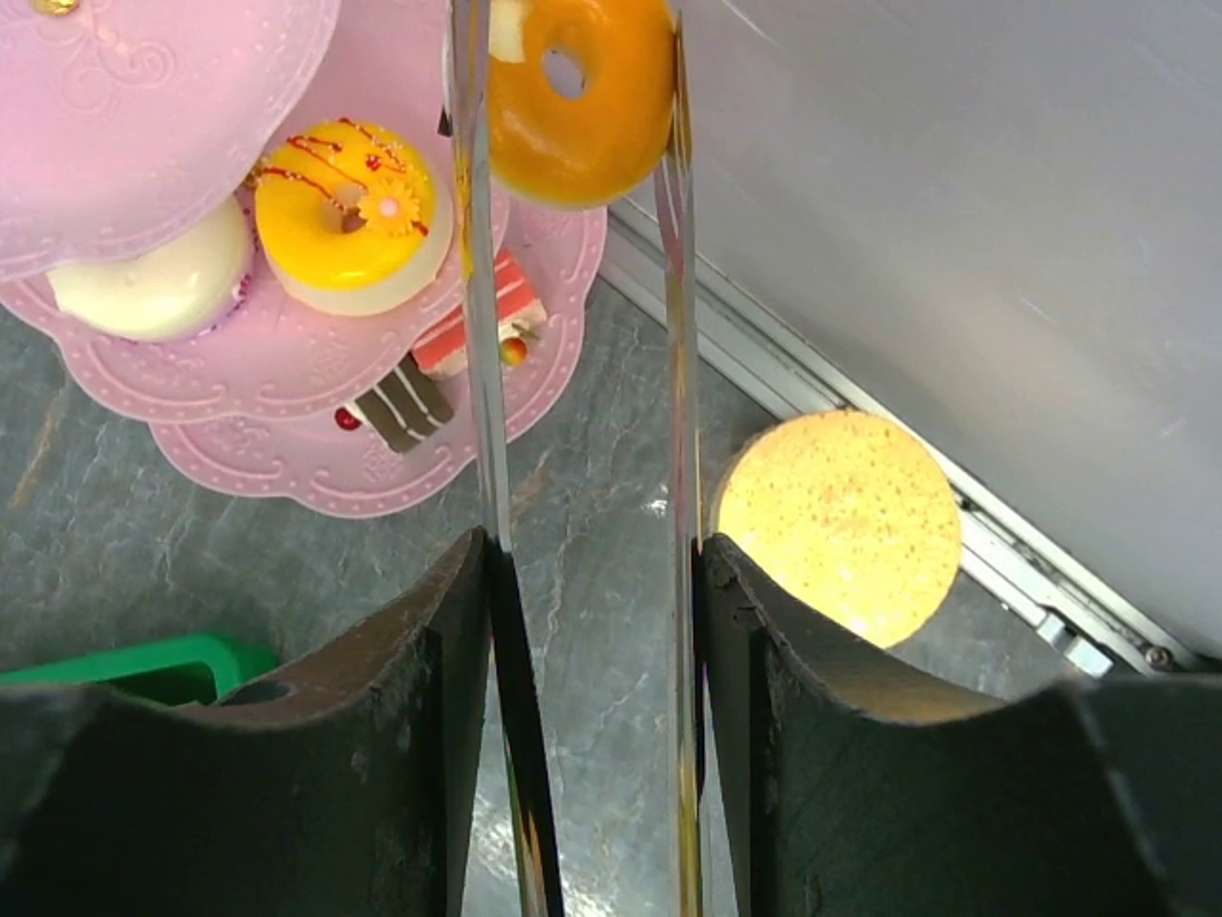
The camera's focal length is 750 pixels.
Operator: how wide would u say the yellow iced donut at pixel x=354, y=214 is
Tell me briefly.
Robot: That'd be about 6.4 cm.
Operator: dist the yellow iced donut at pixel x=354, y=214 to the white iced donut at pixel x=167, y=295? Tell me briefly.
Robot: Somewhere around 6.9 cm.
